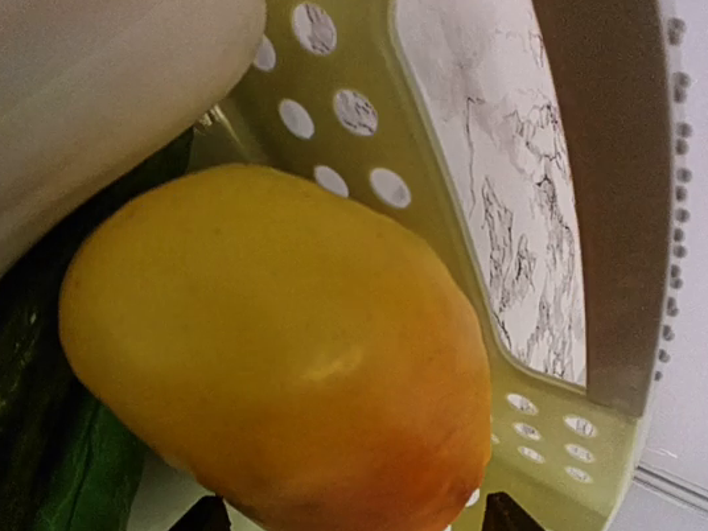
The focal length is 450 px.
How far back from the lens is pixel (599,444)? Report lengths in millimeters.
85 millimeters
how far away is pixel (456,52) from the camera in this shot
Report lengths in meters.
0.135 meters
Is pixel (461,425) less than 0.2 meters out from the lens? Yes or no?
Yes
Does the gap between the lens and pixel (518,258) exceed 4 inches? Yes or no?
Yes
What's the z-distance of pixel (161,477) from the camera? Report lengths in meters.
0.095 meters
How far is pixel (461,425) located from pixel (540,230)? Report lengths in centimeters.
15.6 centimeters
